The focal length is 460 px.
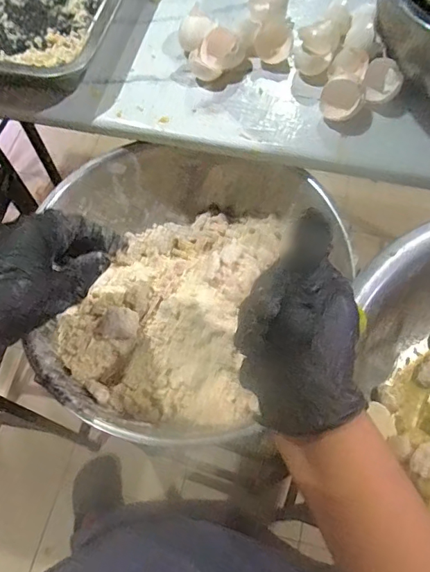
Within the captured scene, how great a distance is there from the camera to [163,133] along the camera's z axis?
1.528ft

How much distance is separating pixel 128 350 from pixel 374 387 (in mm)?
253

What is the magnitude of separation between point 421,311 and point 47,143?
3.893 feet

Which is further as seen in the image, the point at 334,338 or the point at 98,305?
the point at 98,305

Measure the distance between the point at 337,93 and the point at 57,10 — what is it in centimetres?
35.6

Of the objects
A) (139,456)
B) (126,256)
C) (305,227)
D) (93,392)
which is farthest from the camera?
(139,456)

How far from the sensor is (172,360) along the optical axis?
0.417m

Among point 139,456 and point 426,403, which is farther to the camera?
point 139,456

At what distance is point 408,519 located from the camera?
0.753 ft

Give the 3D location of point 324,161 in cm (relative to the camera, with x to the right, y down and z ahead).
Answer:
(10.8, -12.2, 44.8)

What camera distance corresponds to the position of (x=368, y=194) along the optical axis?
75.1 cm

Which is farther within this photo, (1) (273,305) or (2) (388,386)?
(2) (388,386)

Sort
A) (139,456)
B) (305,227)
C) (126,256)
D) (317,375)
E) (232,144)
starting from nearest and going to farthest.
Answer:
(317,375)
(305,227)
(232,144)
(126,256)
(139,456)

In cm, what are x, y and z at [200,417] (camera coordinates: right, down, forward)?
(-1.3, 11.6, 40.0)

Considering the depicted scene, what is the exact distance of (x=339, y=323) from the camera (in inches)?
10.65

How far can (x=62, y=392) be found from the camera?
0.373 metres

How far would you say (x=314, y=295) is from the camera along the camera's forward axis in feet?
0.872

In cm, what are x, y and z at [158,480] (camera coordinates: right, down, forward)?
(-14.0, 48.2, 112.8)

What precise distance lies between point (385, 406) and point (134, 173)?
0.363 m

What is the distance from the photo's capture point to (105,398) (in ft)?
1.326

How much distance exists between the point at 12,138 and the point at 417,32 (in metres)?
1.495

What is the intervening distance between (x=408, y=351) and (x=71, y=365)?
1.148 feet

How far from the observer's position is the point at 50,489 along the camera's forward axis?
1.155 meters
